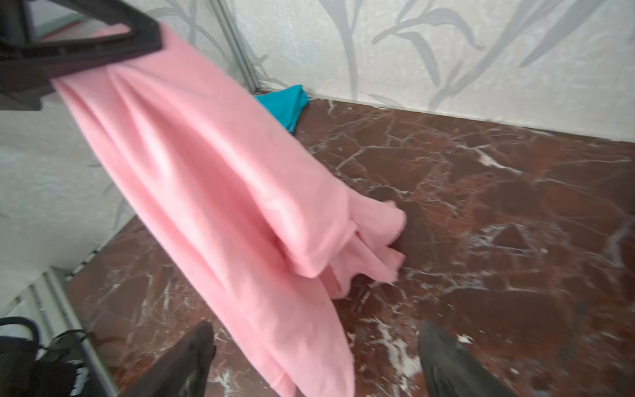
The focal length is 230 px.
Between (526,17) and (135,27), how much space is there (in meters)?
0.526

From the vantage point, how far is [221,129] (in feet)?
0.501

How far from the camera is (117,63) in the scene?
13.0cm

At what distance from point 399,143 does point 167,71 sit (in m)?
0.450

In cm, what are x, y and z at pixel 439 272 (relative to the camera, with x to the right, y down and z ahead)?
(17.7, 10.0, 34.3)

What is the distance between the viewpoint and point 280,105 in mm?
642

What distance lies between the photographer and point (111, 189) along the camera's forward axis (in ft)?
1.936

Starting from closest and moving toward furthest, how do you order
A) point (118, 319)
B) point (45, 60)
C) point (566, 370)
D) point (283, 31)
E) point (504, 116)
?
point (45, 60), point (566, 370), point (118, 319), point (504, 116), point (283, 31)

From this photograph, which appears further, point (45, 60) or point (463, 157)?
point (463, 157)

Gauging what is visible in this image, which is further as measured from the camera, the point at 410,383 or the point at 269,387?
the point at 269,387

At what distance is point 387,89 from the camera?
0.586 meters

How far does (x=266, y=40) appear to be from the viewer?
68.2 centimetres

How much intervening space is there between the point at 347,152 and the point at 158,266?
45.4cm

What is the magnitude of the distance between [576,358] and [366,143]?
0.423 metres

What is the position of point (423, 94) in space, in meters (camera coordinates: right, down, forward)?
(0.244, -0.226, 0.545)

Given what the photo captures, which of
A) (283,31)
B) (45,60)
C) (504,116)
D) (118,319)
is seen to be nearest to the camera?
(45,60)

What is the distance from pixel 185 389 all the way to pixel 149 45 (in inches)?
6.54

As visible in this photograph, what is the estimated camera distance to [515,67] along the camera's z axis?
0.424 metres

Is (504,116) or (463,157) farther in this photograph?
(504,116)

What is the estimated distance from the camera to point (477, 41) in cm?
42.7

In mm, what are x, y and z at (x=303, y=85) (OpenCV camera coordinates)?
(-46, -330, 730)

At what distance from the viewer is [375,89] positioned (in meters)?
0.604

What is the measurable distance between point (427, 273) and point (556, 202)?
22.3cm
